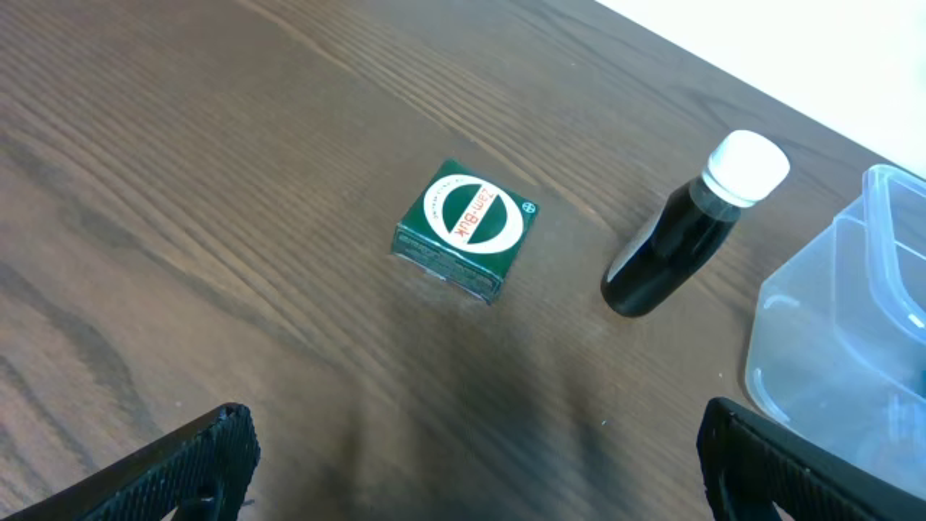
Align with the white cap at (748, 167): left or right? right
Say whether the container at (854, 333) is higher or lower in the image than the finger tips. higher
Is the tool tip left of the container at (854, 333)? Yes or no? yes
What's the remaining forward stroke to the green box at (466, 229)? 16.1 centimeters
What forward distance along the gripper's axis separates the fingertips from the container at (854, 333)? 10.2 centimeters
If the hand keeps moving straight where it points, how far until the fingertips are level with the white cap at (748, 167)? 12.9 centimeters
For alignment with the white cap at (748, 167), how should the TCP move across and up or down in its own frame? 12.2 centimeters to the right / 2.0 centimeters up
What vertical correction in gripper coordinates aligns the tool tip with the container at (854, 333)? 4.8 centimeters down
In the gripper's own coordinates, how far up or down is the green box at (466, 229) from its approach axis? 2.2 centimeters down
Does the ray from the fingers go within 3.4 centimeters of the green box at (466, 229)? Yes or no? yes
